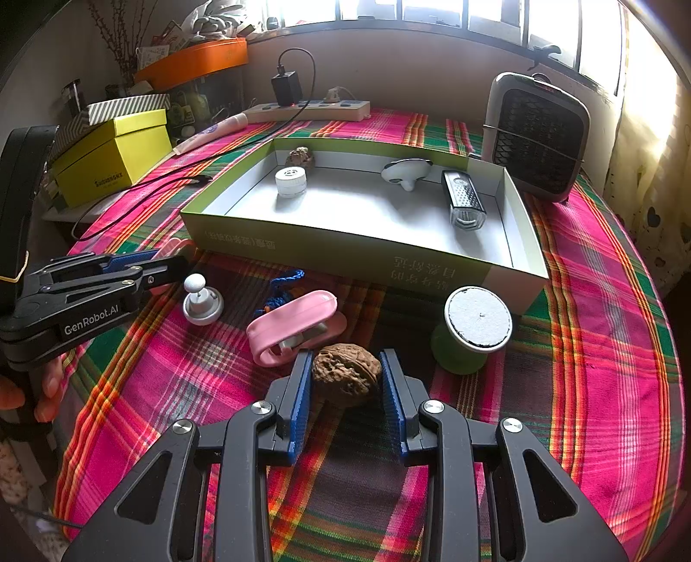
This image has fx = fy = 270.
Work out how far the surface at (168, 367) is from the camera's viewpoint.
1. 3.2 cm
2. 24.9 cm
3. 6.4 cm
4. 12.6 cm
4.

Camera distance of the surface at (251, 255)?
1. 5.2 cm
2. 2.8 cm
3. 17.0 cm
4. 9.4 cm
3.

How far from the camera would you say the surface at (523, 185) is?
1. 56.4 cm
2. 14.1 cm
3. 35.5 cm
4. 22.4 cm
4.

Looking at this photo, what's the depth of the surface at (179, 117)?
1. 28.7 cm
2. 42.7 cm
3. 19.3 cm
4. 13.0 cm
2.

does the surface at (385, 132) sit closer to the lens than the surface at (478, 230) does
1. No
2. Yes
1.

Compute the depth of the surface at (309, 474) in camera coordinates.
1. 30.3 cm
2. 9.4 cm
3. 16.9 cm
2.

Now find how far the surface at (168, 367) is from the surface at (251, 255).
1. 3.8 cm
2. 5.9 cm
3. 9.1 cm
3.

